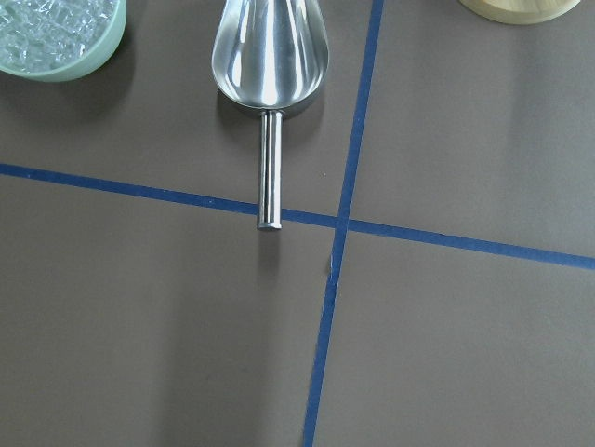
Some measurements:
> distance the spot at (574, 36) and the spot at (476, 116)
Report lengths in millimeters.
117mm
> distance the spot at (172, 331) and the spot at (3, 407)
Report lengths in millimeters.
162mm
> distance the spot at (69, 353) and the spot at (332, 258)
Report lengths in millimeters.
244mm
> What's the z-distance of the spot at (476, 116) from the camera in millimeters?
382mm
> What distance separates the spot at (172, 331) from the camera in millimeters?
374mm
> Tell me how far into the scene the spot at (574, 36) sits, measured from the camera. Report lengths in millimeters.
386mm
